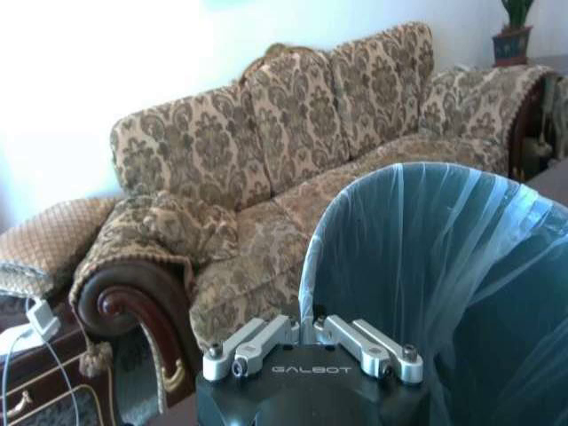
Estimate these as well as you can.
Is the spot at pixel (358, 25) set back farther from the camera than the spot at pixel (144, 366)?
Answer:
Yes
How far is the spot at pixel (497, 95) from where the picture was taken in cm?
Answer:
151
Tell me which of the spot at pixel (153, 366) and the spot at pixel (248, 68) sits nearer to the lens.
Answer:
spot at pixel (153, 366)
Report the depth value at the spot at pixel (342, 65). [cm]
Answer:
178
